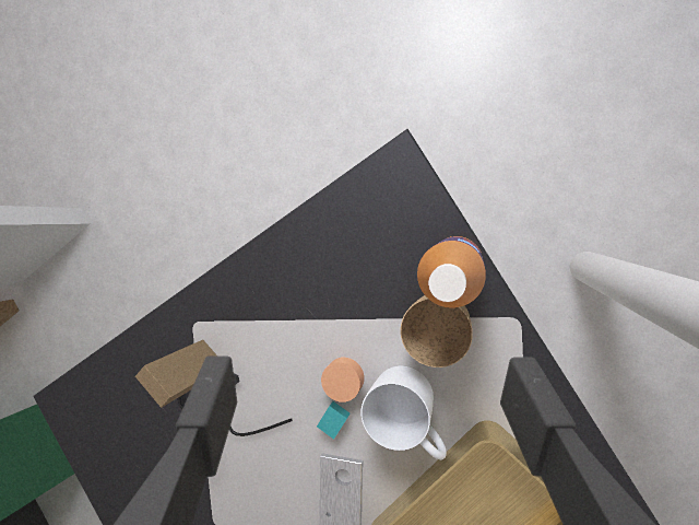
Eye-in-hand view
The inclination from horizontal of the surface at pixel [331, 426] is 0 deg.
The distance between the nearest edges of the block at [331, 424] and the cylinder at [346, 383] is 0.6 in.
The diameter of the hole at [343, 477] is 1.0 in.
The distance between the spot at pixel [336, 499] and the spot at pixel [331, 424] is 4.5 in.
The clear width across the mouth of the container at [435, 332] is 3.1 in.
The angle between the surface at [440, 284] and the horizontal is 0 deg.
